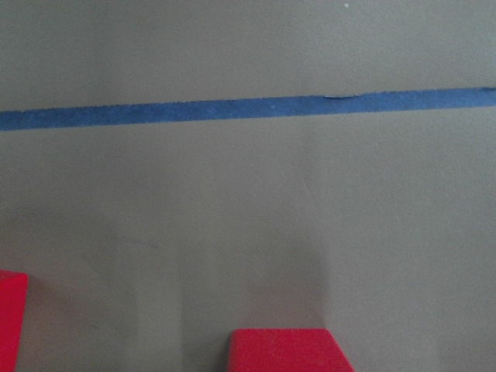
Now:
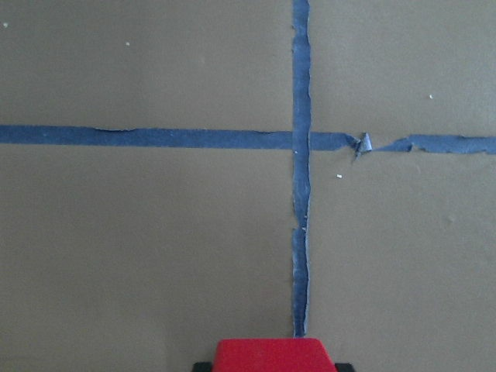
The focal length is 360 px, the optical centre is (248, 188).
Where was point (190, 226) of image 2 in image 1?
[428, 189]
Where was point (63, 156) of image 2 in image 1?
[294, 126]
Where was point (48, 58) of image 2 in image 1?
[269, 27]
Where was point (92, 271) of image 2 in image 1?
[336, 240]
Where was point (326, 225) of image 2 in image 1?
out of view
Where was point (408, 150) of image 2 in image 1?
out of view
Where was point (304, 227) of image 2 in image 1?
out of view
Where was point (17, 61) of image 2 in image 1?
[237, 32]
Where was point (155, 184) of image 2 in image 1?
[389, 148]
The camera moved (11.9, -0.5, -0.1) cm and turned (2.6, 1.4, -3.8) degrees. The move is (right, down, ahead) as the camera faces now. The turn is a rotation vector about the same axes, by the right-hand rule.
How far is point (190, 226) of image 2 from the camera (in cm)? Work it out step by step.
Match in image 1: (428, 189)
Lens distortion: small
With the camera's turn undone = (428, 189) rotated by (-2.6, -1.4, 3.8) degrees = (416, 217)
Shift in x = 416 - 190 = 226 px
Pixels from centre = 416 - 248 = 168 px
Depth = (focal length × move right - pixels from centre × move ahead) / shift = (360 × 11.9 - 168 × (-0.1)) / 226 = (4284 - (-16.8)) / 226 = 4300.8 / 226 = 19.0 cm
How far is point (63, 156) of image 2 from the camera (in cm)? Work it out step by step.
Match in image 1: (294, 126)
Lens distortion: small
With the camera's turn undone = (294, 126) rotated by (-2.6, -1.4, 3.8) degrees = (288, 146)
Shift in x = 288 - 63 = 225 px
Pixels from centre = 288 - 248 = 40 px
Depth = (focal length × move right - pixels from centre × move ahead) / shift = (360 × 11.9 - 40 × (-0.1)) / 225 = (4284 - (-4)) / 225 = 4288 / 225 = 19.1 cm
